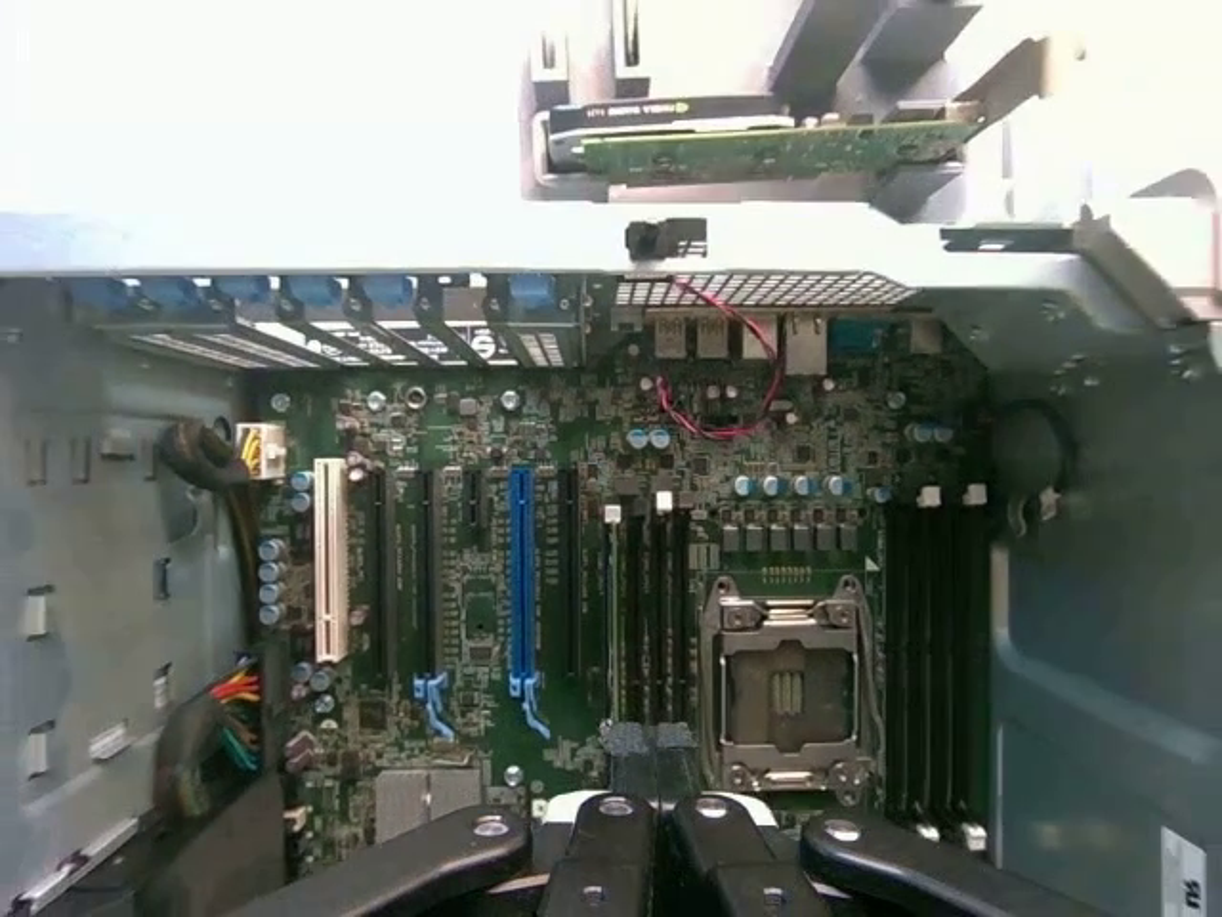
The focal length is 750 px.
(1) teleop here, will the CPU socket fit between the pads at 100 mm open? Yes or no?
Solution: Yes.
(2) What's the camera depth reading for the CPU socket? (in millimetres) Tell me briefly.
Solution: 335 mm, roughly.
